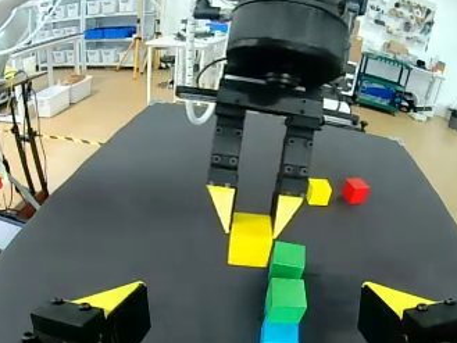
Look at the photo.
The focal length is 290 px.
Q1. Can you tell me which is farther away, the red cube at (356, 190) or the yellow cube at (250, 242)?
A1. Of the red cube at (356, 190) and the yellow cube at (250, 242), the one sitting further away is the red cube.

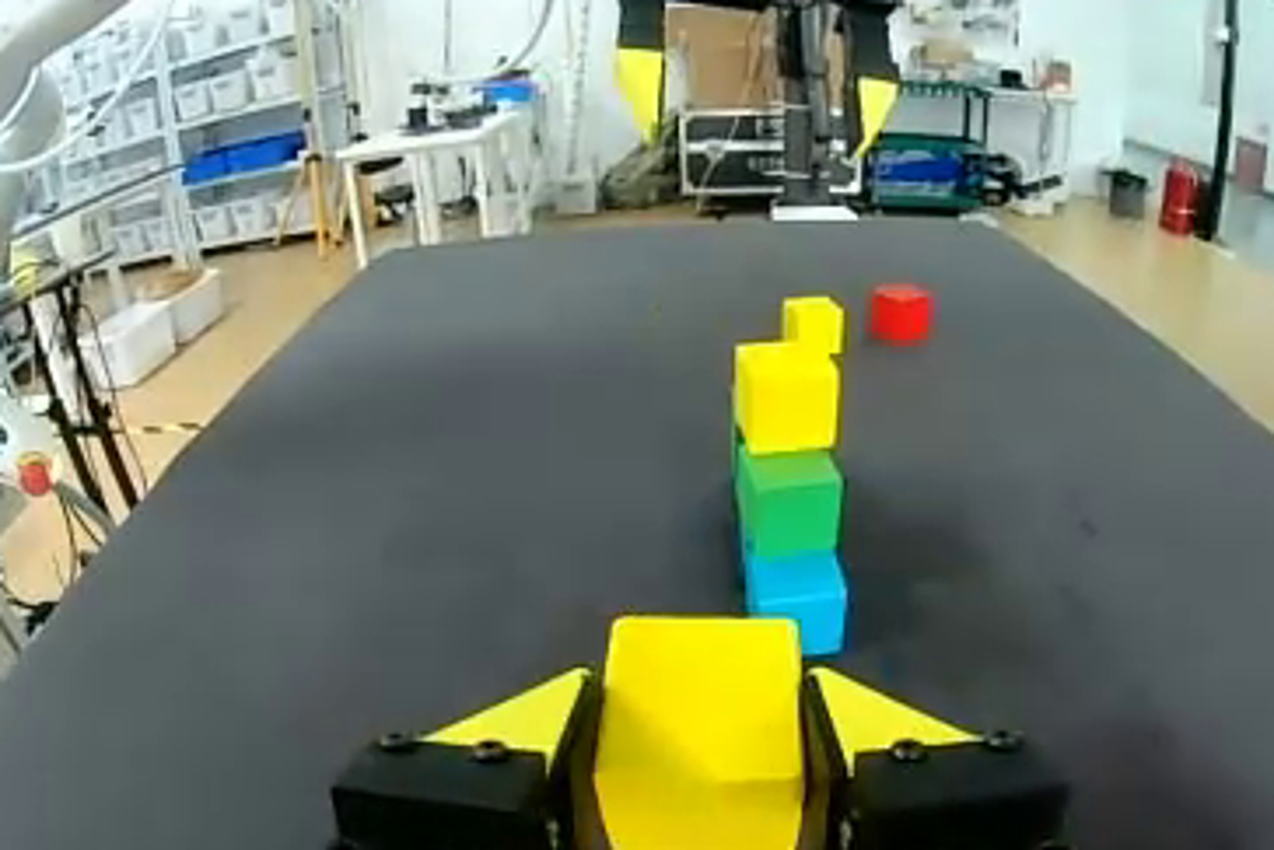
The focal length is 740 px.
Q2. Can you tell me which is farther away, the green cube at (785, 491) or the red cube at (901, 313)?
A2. Of the green cube at (785, 491) and the red cube at (901, 313), the one sitting further away is the red cube.

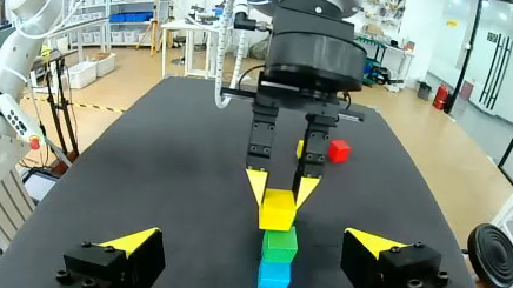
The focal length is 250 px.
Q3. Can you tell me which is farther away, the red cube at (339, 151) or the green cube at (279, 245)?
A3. Of the red cube at (339, 151) and the green cube at (279, 245), the one sitting further away is the red cube.

